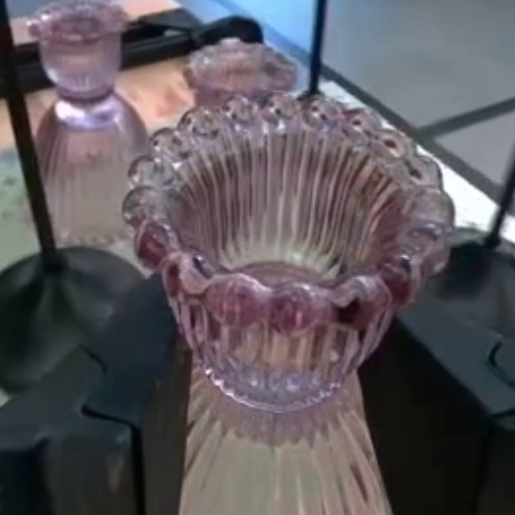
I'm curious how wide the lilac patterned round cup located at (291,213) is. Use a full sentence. For the lilac patterned round cup located at (291,213), the width is 4.0 cm.
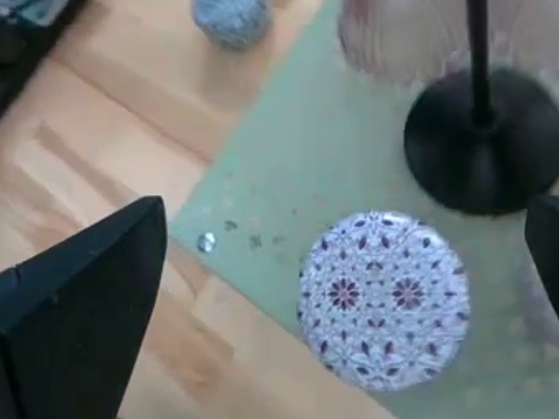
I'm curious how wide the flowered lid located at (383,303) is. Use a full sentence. For the flowered lid located at (383,303), the width is 5.9 cm.
